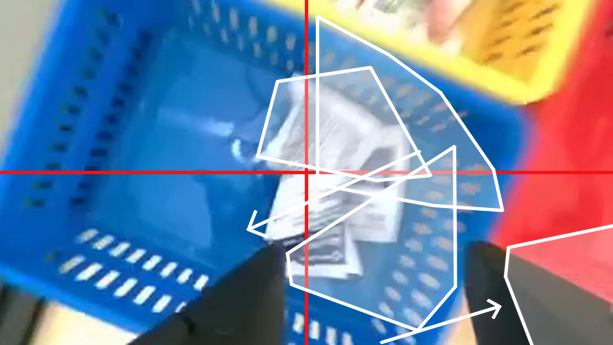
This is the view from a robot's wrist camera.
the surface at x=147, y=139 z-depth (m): 0.214
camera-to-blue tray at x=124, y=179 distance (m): 0.215
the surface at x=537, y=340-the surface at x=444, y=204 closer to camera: surface at x=537, y=340
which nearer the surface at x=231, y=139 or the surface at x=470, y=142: surface at x=470, y=142
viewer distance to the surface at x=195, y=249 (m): 0.216
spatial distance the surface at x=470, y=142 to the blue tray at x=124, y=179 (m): 0.136
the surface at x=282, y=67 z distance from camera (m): 0.205
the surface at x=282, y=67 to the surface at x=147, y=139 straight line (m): 0.062
